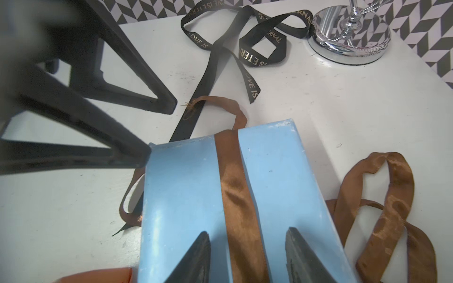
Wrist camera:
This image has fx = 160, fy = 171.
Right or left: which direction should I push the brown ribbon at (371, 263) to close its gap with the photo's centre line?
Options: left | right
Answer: left
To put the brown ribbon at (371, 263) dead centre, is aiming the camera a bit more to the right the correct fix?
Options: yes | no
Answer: yes
